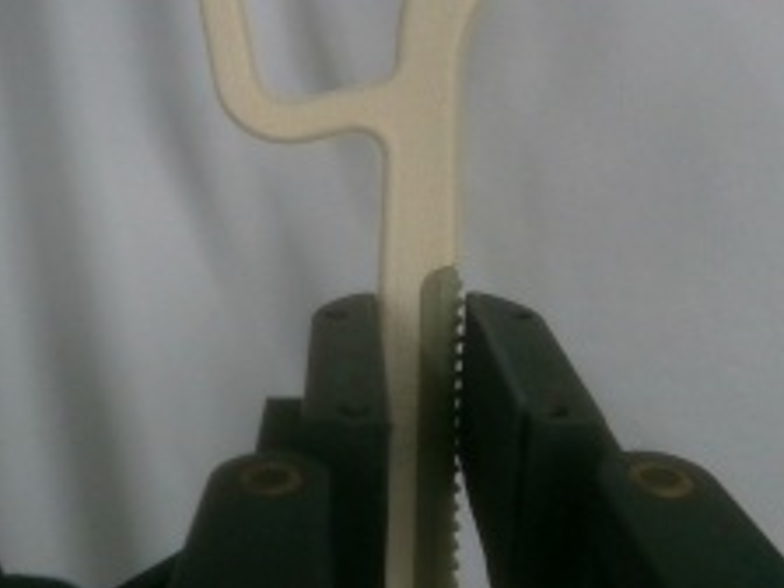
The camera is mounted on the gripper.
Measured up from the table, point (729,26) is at 0.0 centimeters.
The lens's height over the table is 14.6 centimeters.
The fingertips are 3.5 centimeters off the table.
